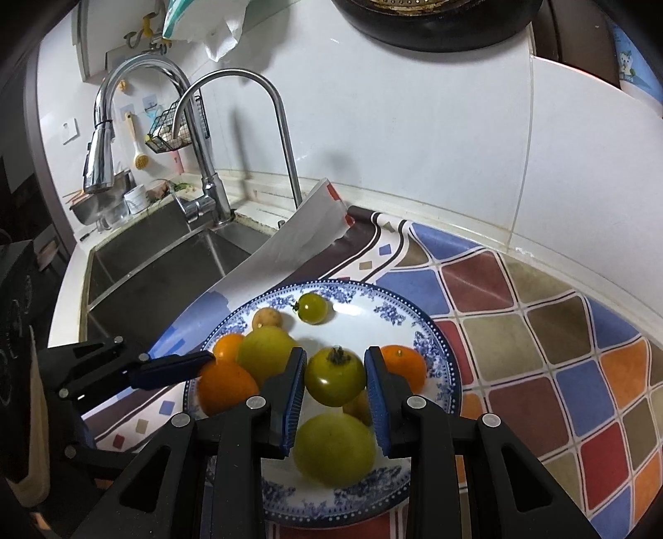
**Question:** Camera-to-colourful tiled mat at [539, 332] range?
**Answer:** 18.3 cm

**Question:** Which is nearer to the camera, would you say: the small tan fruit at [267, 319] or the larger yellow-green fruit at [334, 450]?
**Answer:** the larger yellow-green fruit

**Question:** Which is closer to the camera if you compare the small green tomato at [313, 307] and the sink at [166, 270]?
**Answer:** the small green tomato

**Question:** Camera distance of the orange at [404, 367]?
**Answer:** 15.0 cm

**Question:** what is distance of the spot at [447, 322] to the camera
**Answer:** 21.2 cm

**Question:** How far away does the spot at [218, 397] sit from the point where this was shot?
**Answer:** 12.2 cm

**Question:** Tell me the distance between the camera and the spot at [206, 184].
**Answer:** 41.3 cm

